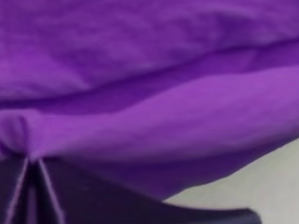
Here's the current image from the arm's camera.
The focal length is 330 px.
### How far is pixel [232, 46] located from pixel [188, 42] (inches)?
approx. 1.7 inches

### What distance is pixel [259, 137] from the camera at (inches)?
approx. 8.1 inches

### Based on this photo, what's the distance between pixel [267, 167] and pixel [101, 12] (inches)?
approx. 9.3 inches

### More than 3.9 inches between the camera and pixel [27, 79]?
yes

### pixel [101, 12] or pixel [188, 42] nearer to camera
pixel [101, 12]

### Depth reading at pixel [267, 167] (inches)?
approx. 12.9 inches

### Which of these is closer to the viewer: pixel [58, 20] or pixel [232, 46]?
pixel [58, 20]

